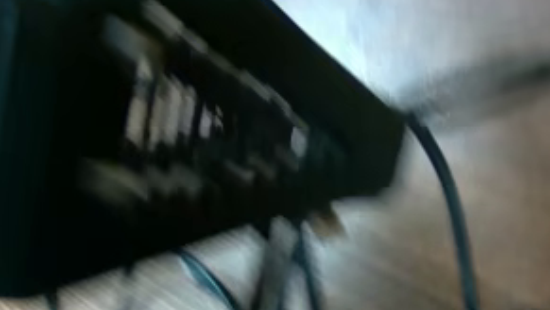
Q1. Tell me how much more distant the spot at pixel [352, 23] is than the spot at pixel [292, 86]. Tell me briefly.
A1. 16.2 centimetres, approximately.

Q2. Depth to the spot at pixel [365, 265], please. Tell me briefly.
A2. Somewhere near 23.8 centimetres.

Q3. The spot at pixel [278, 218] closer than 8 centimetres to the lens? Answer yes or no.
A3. no

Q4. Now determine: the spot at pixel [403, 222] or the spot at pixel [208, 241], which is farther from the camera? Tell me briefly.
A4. It would be the spot at pixel [403, 222].

